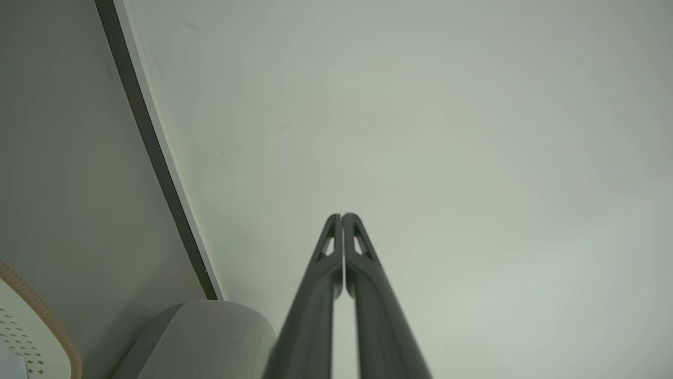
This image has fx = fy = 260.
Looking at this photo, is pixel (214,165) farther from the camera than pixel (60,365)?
yes

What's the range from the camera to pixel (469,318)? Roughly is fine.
96 cm

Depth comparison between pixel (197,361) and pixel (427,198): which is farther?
pixel (427,198)

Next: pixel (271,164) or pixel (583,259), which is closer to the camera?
pixel (271,164)

